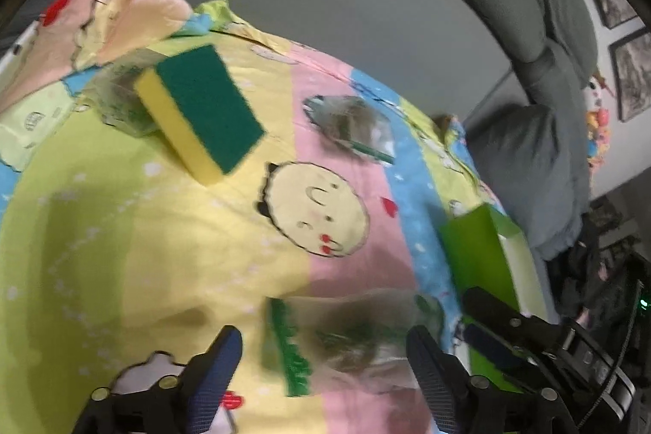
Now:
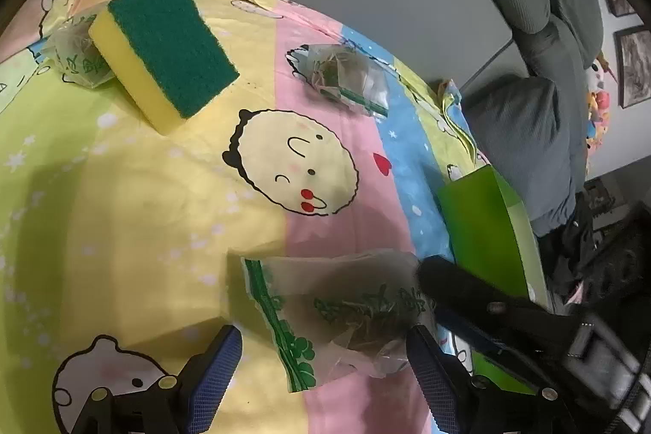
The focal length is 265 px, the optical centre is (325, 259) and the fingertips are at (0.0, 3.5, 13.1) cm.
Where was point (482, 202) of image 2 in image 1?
[480, 235]
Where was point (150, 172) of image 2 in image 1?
[196, 219]
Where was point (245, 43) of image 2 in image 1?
[267, 94]
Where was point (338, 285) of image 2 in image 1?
[351, 319]
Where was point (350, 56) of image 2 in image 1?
[360, 110]
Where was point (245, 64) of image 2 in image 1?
[268, 118]
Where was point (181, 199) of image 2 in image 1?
[224, 244]
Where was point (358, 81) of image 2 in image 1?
[367, 134]
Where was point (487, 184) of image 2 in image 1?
[483, 219]
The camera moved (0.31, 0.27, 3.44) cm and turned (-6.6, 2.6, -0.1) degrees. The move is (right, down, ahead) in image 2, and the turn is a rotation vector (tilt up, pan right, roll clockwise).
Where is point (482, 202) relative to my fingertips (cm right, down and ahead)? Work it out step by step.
Same point in image 1: (480, 235)
Lens distortion: too large to triangulate
Estimated depth: about 22.7 cm
Right of the camera: about 15.7 cm
Down from the camera: about -5.7 cm
Offset = (right, down, depth) - fingertips = (15.7, -5.7, 22.7) - (0.0, 3.5, 13.1) = (15.7, -9.2, 9.6) cm
If I closed now, would that point be between the fingertips? no
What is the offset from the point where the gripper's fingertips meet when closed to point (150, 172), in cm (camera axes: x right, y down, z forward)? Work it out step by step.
Same point in image 1: (196, 219)
Lens distortion: too large to triangulate
Estimated depth: about 11.2 cm
Right of the camera: about -9.3 cm
Down from the camera: about -4.6 cm
Offset = (right, down, depth) - fingertips = (-9.3, -4.6, 11.2) - (0.0, 3.5, 13.1) = (-9.3, -8.1, -1.9) cm
If I closed now, would that point be between the fingertips? no
